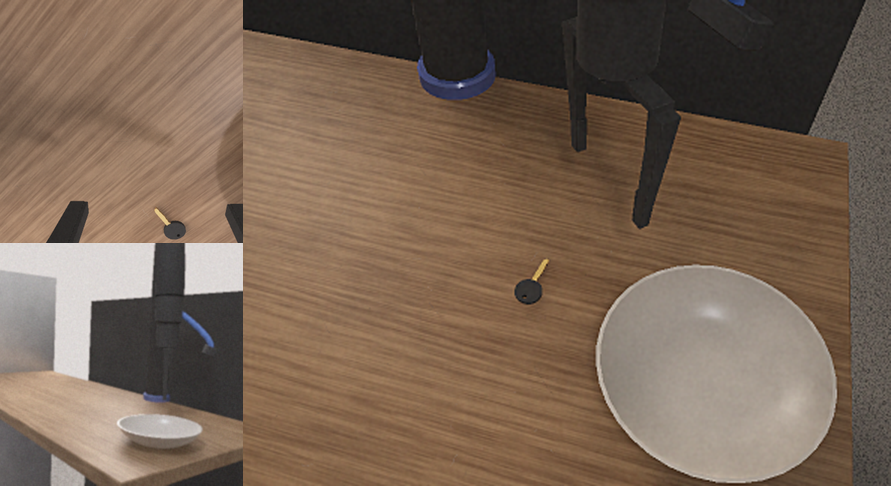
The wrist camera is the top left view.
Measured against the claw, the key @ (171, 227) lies right.
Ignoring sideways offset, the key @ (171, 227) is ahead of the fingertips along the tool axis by 6.4 centimetres.
